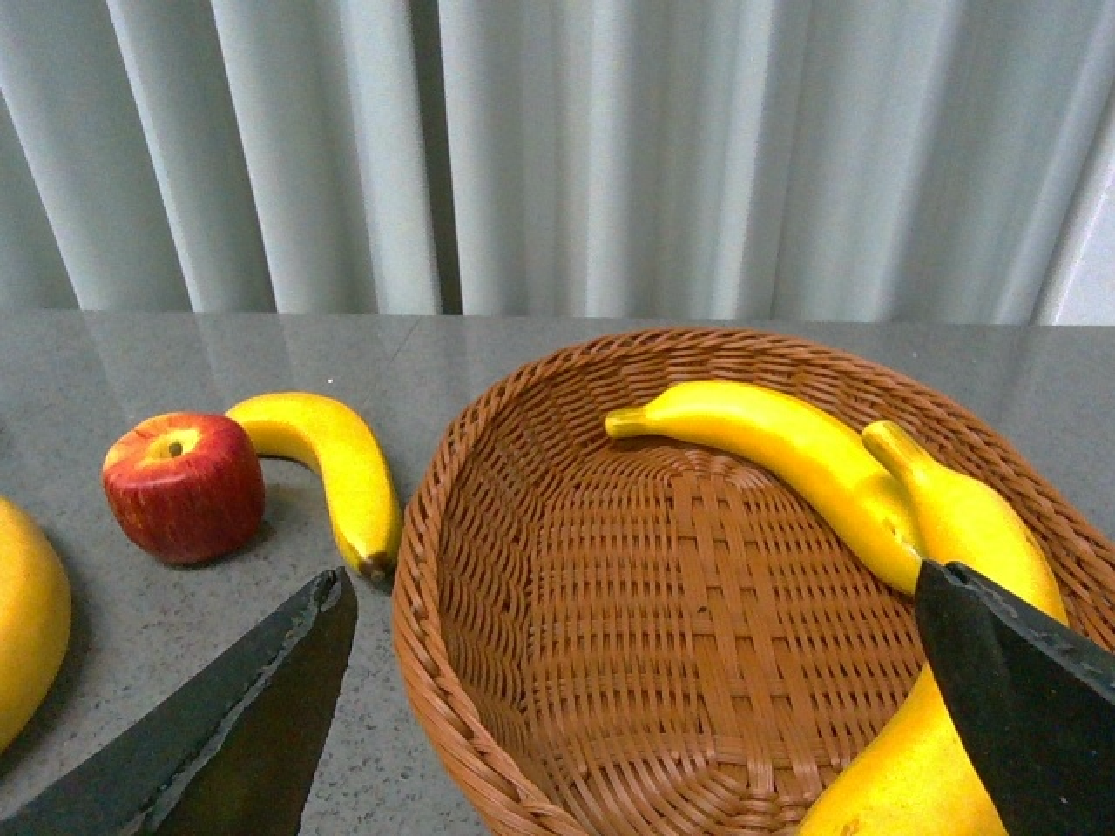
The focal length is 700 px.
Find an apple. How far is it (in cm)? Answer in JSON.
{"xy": [183, 474], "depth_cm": 31.1}
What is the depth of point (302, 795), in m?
0.08
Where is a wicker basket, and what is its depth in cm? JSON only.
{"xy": [645, 645], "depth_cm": 27.7}
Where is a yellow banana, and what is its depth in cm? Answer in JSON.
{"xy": [763, 425], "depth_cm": 36.3}
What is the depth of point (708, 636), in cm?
28.1
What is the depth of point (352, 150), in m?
0.58
